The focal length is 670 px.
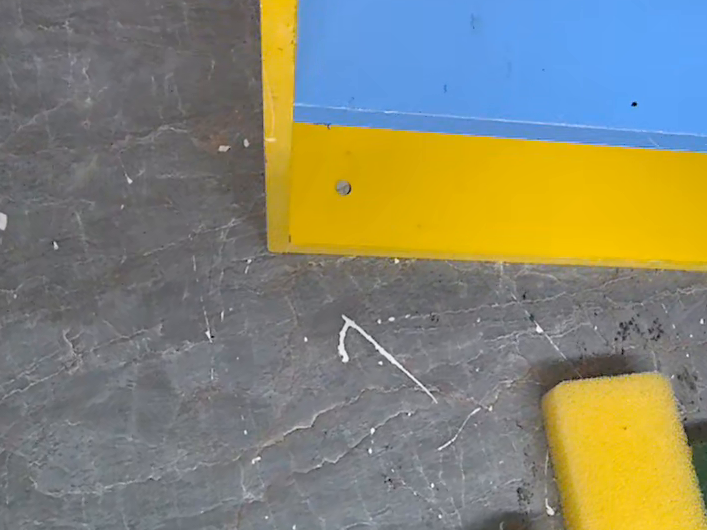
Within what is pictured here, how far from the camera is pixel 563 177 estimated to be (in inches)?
16.80

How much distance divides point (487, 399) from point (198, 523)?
6.48 inches

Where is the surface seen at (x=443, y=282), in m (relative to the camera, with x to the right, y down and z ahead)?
(0.056, 0.009, 0.406)

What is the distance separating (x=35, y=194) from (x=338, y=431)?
0.714 feet

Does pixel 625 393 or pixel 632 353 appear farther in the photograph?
pixel 632 353

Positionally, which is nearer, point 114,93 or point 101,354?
point 101,354

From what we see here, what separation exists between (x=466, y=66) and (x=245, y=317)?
0.184m

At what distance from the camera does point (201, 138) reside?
16.72 inches

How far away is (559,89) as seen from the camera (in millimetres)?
287

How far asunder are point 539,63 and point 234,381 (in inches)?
8.70

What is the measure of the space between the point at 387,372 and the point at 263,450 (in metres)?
0.077

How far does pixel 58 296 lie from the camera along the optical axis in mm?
382

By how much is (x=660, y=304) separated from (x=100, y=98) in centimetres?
37.3

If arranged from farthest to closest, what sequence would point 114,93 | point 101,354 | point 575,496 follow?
point 114,93
point 101,354
point 575,496

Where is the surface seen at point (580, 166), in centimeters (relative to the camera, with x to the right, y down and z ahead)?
(15.1, -6.1, 43.1)

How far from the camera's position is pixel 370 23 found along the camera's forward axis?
289 mm

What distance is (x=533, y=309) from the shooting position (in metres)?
0.405

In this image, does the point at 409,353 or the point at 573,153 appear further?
the point at 573,153

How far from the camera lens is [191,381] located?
1.222ft

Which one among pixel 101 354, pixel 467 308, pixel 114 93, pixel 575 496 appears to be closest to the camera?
pixel 575 496

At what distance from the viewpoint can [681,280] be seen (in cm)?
42.1

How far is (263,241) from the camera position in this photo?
0.404m

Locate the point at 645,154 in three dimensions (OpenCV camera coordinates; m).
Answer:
(0.198, -0.070, 0.439)
